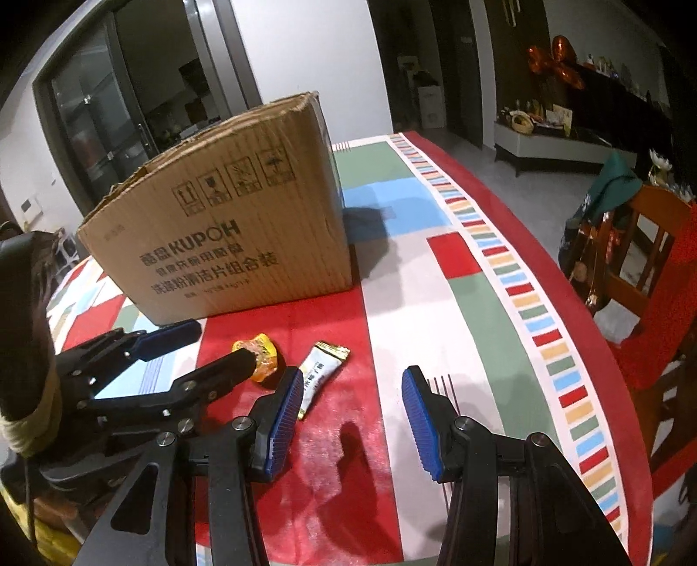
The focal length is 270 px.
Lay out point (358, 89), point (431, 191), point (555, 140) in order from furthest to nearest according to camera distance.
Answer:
point (555, 140)
point (358, 89)
point (431, 191)

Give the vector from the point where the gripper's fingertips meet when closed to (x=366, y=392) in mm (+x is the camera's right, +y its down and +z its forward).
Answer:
(8, 23, 36)

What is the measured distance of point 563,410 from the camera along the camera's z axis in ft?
0.397

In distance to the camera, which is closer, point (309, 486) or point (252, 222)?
point (309, 486)

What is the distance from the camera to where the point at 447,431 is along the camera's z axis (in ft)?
0.245

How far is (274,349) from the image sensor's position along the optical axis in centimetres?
18.8

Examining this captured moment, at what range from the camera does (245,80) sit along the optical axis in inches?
34.12

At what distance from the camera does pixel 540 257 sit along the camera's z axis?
20.2 centimetres

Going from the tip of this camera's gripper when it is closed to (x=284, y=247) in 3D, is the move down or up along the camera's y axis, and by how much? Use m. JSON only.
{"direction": "up", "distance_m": 0.074}

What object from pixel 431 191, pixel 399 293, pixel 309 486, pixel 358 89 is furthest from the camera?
pixel 358 89

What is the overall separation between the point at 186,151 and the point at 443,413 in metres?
0.184

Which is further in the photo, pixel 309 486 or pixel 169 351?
pixel 169 351

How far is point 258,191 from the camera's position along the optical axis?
14.6 centimetres

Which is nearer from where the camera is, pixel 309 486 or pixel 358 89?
pixel 309 486

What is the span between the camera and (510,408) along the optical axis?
135 mm

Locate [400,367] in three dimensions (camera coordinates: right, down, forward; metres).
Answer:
(0.032, 0.044, 0.172)

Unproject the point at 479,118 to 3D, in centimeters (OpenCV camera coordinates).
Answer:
(123.2, -175.2, 194.0)

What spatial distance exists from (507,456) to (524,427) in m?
0.087

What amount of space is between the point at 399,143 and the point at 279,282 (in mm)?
423

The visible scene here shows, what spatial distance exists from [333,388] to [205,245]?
136 millimetres

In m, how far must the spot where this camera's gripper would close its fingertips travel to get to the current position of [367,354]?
0.056

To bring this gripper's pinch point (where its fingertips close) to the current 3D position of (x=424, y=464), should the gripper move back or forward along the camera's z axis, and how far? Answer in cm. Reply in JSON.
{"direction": "back", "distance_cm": 5.2}

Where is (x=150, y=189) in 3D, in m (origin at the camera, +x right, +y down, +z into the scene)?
(-0.134, -0.073, 0.129)

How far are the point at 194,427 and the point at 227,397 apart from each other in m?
0.106

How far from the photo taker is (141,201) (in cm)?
13.4

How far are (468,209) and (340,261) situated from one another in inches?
6.88

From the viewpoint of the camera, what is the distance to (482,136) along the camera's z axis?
204.7cm
